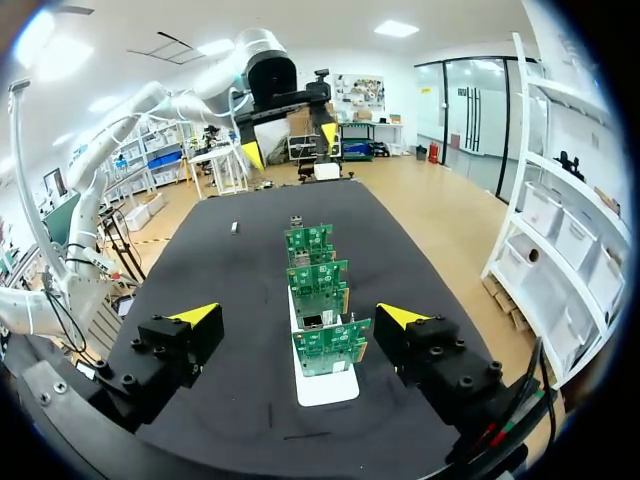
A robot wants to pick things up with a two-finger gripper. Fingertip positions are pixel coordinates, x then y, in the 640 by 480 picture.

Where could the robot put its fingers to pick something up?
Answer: [[282, 354], [377, 328]]

